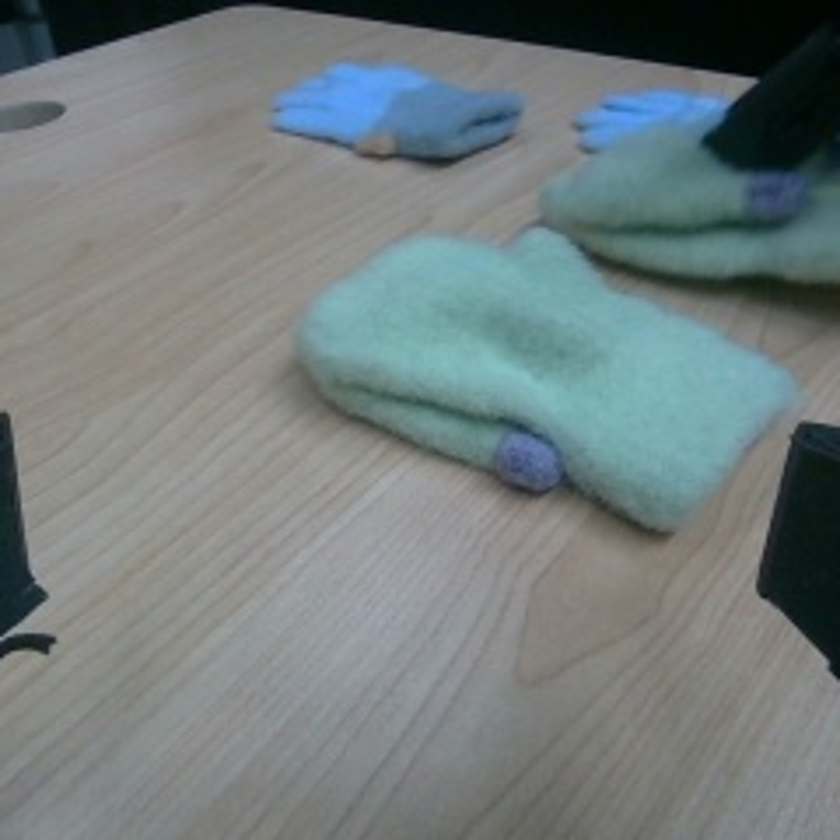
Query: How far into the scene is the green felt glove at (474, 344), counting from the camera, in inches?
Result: Around 7.5 inches.
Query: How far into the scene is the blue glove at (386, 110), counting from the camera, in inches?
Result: Around 13.8 inches.
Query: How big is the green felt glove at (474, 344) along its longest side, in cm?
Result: Around 10.5 centimeters.
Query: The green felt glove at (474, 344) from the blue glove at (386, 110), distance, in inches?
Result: Around 8.0 inches.
